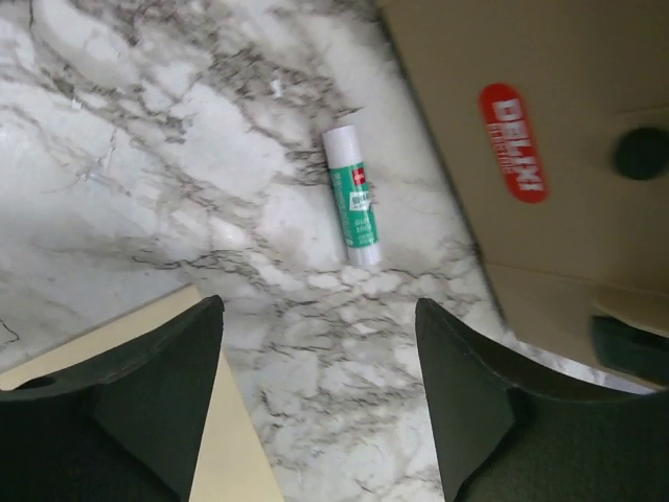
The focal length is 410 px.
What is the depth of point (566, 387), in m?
0.07
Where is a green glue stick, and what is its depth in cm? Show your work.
Pixel: (342, 146)
Edges: (337, 127), (368, 265)
Size in pixels = sqrt((368 - 337)**2 + (265 - 127)**2) = 141 px
Real size ~ 8.4 cm
Depth = focal length * real size / size in pixels = 410 * 8.4 / 141 = 24.4 cm
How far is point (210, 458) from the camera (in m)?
0.21
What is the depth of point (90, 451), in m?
0.07
